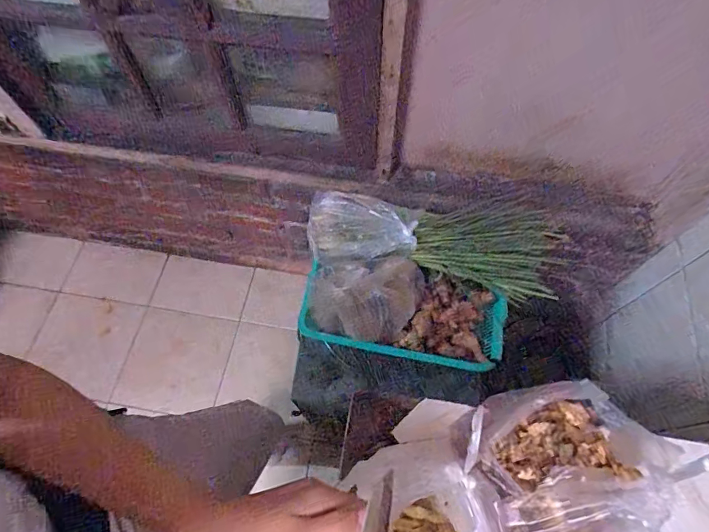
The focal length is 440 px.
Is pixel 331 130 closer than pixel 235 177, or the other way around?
pixel 331 130

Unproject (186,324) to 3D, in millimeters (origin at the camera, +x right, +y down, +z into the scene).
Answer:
(-535, 187, 1387)

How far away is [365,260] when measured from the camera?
0.872 m

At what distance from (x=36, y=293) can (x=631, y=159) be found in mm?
1705

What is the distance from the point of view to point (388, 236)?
2.824 ft

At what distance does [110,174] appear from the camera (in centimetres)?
110.1

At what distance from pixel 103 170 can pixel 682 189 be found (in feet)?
4.347

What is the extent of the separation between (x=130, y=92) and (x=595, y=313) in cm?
120.9

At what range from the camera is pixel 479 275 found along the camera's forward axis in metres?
0.879

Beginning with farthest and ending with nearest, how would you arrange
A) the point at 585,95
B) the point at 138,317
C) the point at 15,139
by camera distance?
the point at 138,317 > the point at 15,139 > the point at 585,95

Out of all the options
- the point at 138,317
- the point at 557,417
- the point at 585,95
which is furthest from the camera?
the point at 138,317

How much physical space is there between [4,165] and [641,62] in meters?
1.507

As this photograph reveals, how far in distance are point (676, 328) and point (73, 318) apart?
1.631 metres

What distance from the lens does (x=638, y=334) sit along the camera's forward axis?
3.235 ft

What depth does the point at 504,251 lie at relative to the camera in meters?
0.867

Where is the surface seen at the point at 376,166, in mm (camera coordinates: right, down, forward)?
(49, -220, 969)

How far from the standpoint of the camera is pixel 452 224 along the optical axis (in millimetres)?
890

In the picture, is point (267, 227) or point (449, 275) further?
point (267, 227)

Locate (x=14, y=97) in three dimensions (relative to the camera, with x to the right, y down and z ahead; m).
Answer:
(-0.698, -0.346, 0.894)

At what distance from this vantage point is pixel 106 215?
50.76 inches

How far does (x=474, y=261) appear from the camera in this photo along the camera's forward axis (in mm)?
880

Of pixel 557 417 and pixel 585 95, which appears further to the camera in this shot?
pixel 585 95

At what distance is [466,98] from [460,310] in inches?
17.51
